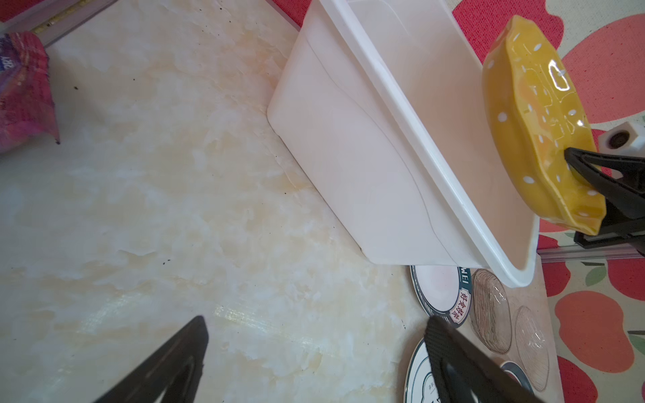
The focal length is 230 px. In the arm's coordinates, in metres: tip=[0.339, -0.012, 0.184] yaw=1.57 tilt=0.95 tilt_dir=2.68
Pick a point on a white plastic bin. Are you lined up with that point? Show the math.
White plastic bin: at (377, 118)
Where the gripper would land if lowered straight down: (229, 301)
Error right in the image ≈ 0.069 m
Error up in the image ≈ 0.138 m
Image right, in the arm's axes = (cos(yaw), sin(yaw)) = (cos(1.57), sin(1.57)) = (0.001, 1.000)
Image up, in the arm's axes = (-sin(yaw), cos(yaw)) = (-1.000, 0.001)
Move = error right × image right + error up × image up = 0.069 × (0.001, 1.000) + 0.138 × (-1.000, 0.001) = (-0.138, 0.069) m
Target = tip + move = (0.339, -0.012) + (-0.138, 0.069) = (0.201, 0.057) m
Distance to move = √((-0.138)² + 0.069²) = 0.154 m
Lined up (within 0.02 m)? 0.154 ≥ 0.02, so no
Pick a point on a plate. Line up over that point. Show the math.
Plate: at (442, 283)
Where the gripper would land if lowered straight down: (229, 301)
Error right in the image ≈ 0.377 m
Error up in the image ≈ 0.018 m
Image right, in the arm's axes = (cos(yaw), sin(yaw)) = (cos(1.57), sin(1.57)) = (0.001, 1.000)
Image up, in the arm's axes = (-sin(yaw), cos(yaw)) = (-1.000, 0.001)
Move = error right × image right + error up × image up = 0.377 × (0.001, 1.000) + 0.018 × (-1.000, 0.001) = (-0.018, 0.377) m
Target = tip + move = (0.339, -0.012) + (-0.018, 0.377) = (0.321, 0.365) m
Distance to move = √((-0.018)² + 0.377²) = 0.377 m
Lined up to begin with (within 0.02 m)? 0.377 ≥ 0.02, so no
